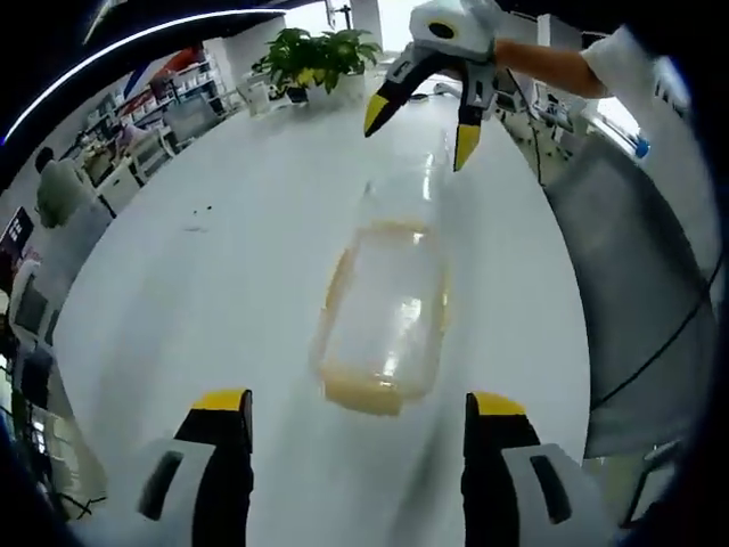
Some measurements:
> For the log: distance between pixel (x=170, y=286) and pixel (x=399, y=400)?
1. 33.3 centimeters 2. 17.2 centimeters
1.
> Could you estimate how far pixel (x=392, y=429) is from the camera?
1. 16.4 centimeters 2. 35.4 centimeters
1.
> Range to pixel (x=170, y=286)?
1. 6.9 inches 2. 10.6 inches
2.
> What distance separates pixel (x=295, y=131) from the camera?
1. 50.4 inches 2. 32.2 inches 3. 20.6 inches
3.
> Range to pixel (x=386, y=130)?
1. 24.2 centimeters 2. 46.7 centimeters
2.
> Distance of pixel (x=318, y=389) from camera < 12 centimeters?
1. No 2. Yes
1.
